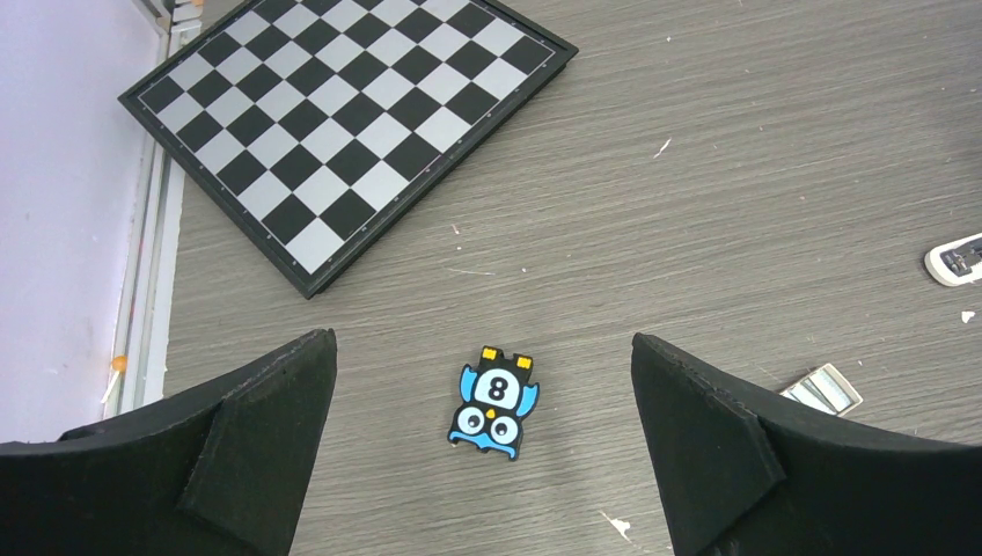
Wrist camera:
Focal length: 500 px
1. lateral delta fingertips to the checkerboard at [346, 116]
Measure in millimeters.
left by 123
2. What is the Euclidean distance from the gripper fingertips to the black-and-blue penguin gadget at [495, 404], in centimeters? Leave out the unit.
19.5
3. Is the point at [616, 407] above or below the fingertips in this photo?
below
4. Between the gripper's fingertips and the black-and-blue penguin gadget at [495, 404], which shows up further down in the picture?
the black-and-blue penguin gadget at [495, 404]
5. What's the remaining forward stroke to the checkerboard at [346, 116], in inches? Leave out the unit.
12.2
